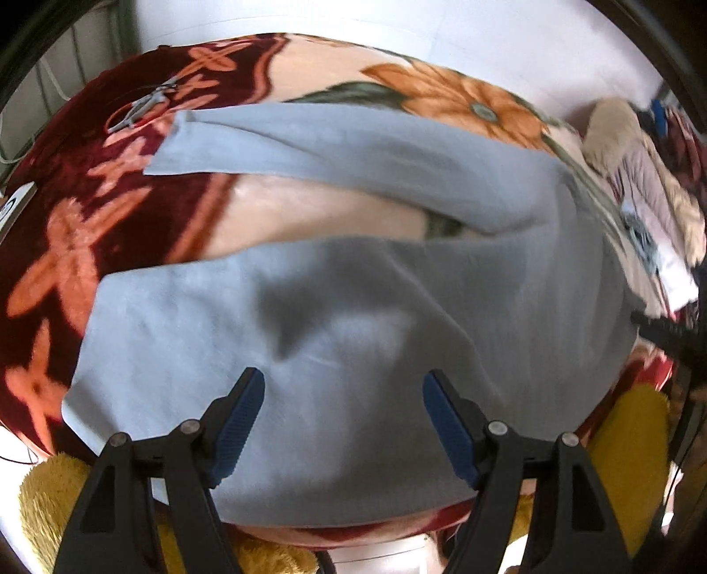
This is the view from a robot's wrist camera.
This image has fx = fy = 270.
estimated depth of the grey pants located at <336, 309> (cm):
15.6
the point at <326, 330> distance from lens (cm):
15.3
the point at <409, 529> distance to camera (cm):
13.7
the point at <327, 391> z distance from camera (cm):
14.1
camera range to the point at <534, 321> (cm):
17.6
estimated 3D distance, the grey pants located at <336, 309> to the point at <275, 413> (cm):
6.8
